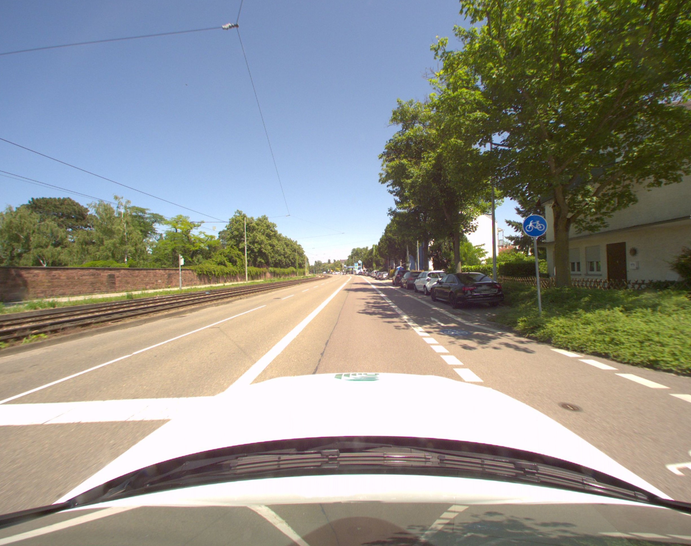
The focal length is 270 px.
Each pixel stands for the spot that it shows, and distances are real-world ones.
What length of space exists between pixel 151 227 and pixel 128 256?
1317 inches

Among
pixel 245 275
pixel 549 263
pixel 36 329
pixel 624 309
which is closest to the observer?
pixel 624 309

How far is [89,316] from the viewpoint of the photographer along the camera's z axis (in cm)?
1212

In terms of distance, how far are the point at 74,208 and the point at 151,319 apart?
63.8 metres

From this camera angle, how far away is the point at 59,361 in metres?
5.51

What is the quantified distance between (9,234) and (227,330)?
57.1 m

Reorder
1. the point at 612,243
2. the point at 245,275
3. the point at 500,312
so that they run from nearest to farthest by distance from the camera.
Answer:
the point at 500,312
the point at 612,243
the point at 245,275

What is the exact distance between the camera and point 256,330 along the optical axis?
25.1 feet

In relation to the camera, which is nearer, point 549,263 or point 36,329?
point 36,329

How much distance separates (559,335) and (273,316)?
838 centimetres

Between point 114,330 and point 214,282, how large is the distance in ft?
107

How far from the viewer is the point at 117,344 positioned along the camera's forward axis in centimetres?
672

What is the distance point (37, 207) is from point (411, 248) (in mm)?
67453

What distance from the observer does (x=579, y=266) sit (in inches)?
703

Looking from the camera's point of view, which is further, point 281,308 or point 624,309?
point 281,308

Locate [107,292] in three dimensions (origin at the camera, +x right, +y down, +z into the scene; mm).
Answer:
(-19088, 1531, 22620)

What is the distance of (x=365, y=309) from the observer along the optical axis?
1115cm

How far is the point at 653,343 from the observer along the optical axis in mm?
4584

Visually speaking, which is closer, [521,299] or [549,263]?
[521,299]

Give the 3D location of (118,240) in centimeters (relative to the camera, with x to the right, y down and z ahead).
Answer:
(-3309, -473, 4098)

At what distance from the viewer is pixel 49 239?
4394 cm

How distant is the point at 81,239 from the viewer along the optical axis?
141ft

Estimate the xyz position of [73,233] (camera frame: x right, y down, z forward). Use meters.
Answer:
(-50.15, -7.25, 52.22)
